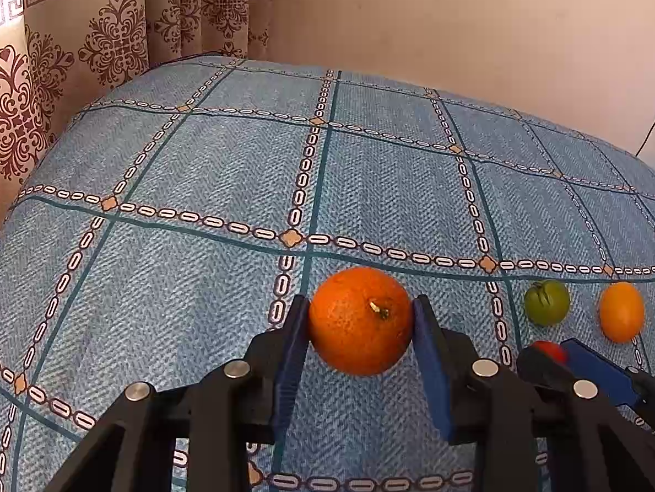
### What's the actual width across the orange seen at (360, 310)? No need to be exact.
I'd say 35 mm.

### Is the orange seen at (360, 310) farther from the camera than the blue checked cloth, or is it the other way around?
The blue checked cloth, it's more distant.

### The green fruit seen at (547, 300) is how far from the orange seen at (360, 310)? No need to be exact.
approx 131 mm

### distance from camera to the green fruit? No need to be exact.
About 173 mm from the camera.

